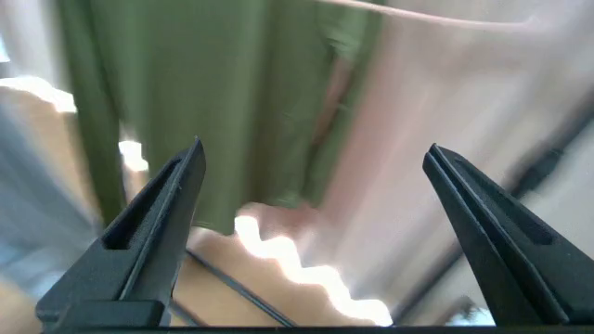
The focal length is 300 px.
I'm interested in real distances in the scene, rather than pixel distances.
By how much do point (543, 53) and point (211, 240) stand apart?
2.889 feet

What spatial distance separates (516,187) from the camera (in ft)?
1.882

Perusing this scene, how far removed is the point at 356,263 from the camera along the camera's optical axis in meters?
0.888

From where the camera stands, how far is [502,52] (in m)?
0.462

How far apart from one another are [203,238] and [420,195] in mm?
632

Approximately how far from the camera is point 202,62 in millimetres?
484

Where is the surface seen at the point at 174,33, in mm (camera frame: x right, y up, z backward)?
(-180, 202, -447)

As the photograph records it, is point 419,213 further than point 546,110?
Yes

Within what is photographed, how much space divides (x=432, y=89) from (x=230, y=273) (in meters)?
0.696

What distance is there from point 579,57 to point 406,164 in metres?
0.315

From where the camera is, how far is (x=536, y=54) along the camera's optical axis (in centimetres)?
44.4

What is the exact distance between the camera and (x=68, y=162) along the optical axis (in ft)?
3.548

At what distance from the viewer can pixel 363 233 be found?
810 mm

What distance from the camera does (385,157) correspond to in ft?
2.146

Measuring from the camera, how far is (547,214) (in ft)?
1.896

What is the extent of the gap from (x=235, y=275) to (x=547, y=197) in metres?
0.754

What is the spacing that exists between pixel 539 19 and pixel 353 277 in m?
0.752

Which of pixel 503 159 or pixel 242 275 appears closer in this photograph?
pixel 503 159

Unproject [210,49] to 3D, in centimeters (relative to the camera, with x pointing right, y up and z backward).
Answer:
(-13.4, 18.8, -47.2)

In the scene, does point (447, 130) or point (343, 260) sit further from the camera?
point (343, 260)

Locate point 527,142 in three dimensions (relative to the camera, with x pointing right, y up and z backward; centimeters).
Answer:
(40.7, 4.6, -52.1)
